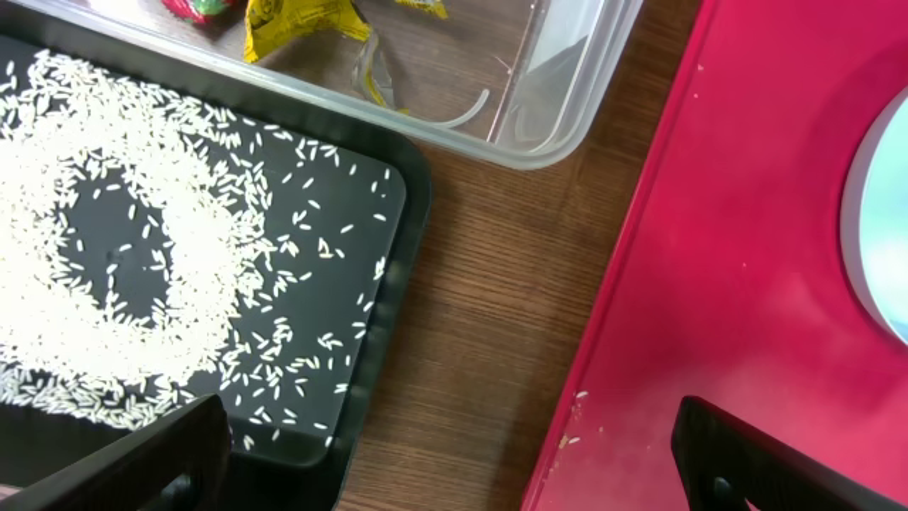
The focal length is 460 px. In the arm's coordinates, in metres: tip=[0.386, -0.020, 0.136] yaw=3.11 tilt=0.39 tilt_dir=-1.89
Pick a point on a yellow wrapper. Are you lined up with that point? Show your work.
Yellow wrapper: at (298, 23)
Where the gripper would land: (420, 298)
Error right in the image ≈ -0.052 m
Error up in the image ≈ 0.119 m
Image right, in the arm's axes = (cos(yaw), sin(yaw)) = (cos(3.11), sin(3.11)) = (-1.000, 0.032)
Image up, in the arm's axes = (-sin(yaw), cos(yaw)) = (-0.032, -1.000)
Move = error right × image right + error up × image up = -0.052 × (-1.000, 0.032) + 0.119 × (-0.032, -1.000) = (0.048, -0.121) m
Target = tip + move = (0.386, -0.020) + (0.048, -0.121) = (0.434, -0.141) m
Length of the move = √(0.048² + (-0.121)²) = 0.130 m
Lined up (within 0.02 m)? 0.130 ≥ 0.02, so no
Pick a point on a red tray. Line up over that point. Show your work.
Red tray: at (729, 321)
Where the gripper would land: (420, 298)
Error right in the image ≈ 0.176 m
Error up in the image ≈ -0.015 m
Image right, in the arm's axes = (cos(yaw), sin(yaw)) = (cos(3.11), sin(3.11)) = (-1.000, 0.032)
Image up, in the arm's axes = (-sin(yaw), cos(yaw)) = (-0.032, -1.000)
Move = error right × image right + error up × image up = 0.176 × (-1.000, 0.032) + (-0.015) × (-0.032, -1.000) = (-0.176, 0.021) m
Target = tip + move = (0.386, -0.020) + (-0.176, 0.021) = (0.210, 0.001) m
Length of the move = √((-0.176)² + 0.021²) = 0.177 m
Lined up before moving (within 0.02 m)? 0.177 ≥ 0.02, so no
